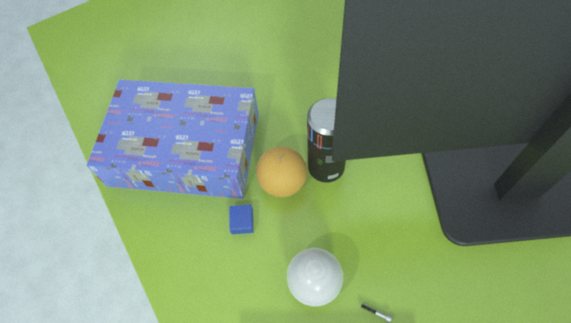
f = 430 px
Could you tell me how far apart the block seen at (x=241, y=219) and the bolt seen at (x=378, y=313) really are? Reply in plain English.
The 3D distance between the block seen at (x=241, y=219) and the bolt seen at (x=378, y=313) comes to 20.5 centimeters.

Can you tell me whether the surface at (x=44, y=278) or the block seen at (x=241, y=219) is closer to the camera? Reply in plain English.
The surface at (x=44, y=278) and the block seen at (x=241, y=219) differ in depth, and the closer of them is the block seen at (x=241, y=219).

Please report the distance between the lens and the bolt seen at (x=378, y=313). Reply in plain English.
The image puts the bolt seen at (x=378, y=313) at a depth of 51.6 centimeters.

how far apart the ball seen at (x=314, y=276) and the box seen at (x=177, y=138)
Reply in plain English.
The estimated distance from the box seen at (x=177, y=138) to the ball seen at (x=314, y=276) is 25.8 centimeters.

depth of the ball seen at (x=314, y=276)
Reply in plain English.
From the lens, the ball seen at (x=314, y=276) is about 48.3 centimeters away.

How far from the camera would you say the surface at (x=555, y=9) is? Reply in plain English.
The depth of the surface at (x=555, y=9) is 31.7 centimeters.

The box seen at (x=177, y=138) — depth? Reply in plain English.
The box seen at (x=177, y=138) sits 58.0 centimeters from the camera.

